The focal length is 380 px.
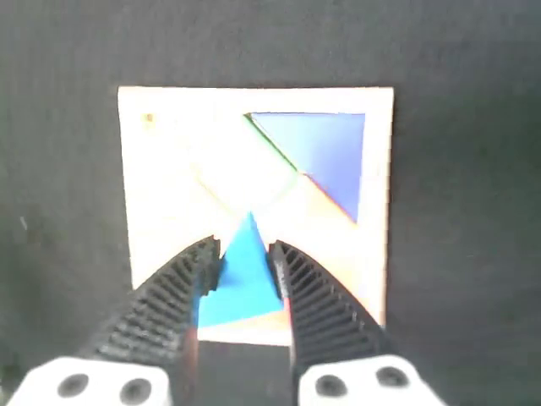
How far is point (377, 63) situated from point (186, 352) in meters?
0.142

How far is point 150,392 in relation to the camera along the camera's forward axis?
7.2 cm

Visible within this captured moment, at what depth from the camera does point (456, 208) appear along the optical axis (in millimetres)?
177

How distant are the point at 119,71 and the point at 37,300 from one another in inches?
5.52

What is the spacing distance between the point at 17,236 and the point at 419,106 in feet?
0.723

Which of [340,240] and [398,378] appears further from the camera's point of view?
[340,240]

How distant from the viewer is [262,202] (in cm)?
18.6

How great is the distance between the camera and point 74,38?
0.186 meters

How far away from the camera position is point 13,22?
18.9 centimetres

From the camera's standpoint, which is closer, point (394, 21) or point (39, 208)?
point (394, 21)

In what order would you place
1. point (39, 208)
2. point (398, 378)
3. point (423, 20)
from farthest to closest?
1. point (39, 208)
2. point (423, 20)
3. point (398, 378)

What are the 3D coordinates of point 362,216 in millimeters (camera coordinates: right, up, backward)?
(45, -9, -181)

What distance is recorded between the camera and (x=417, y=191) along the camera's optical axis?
0.178 meters

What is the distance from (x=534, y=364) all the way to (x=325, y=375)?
0.566 ft

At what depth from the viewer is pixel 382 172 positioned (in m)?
0.176

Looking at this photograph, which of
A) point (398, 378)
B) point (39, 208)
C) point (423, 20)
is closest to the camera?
point (398, 378)

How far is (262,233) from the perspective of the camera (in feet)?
0.623

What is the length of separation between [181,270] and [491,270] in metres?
0.149

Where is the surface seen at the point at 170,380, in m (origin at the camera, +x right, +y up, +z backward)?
(-0.019, -0.036, -0.075)

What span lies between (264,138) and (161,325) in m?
0.110

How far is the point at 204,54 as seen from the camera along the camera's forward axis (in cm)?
17.9

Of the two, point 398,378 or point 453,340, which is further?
point 453,340

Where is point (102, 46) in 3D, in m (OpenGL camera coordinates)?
(-0.078, 0.072, -0.184)
